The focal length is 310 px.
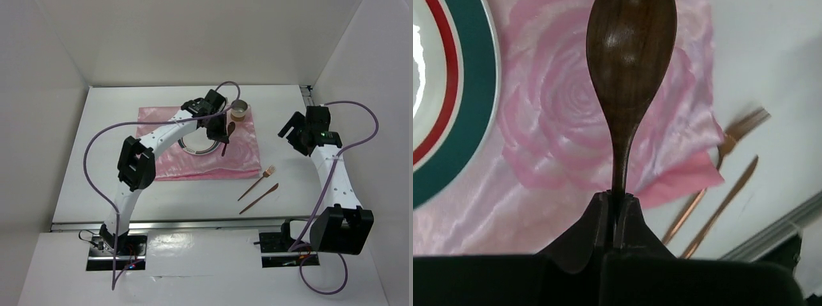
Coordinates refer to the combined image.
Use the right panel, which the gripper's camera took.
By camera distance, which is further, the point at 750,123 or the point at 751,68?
the point at 750,123

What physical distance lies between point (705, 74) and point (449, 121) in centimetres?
20.0

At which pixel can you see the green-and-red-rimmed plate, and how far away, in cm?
(476, 77), 18.7 cm

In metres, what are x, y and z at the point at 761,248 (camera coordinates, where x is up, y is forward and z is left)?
(-0.142, 0.452, -0.215)

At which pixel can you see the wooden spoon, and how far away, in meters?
(631, 45), 0.113 meters

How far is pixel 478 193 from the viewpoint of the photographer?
0.729 ft

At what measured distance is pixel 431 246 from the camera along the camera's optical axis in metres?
0.22

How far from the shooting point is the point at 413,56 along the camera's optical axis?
0.579ft

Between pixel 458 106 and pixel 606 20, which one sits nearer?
pixel 606 20

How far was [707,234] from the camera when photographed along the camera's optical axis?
1.252ft

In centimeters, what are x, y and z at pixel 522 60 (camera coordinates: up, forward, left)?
(5.8, 20.1, 6.0)

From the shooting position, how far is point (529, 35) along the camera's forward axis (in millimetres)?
197

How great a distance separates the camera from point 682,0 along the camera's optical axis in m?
0.23

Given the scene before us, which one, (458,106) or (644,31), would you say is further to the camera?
(458,106)

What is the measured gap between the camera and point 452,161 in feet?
0.65

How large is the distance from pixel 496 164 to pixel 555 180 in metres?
0.05

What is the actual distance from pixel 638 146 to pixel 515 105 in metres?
0.10

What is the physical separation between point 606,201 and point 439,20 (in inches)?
5.37

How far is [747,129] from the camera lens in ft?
1.07
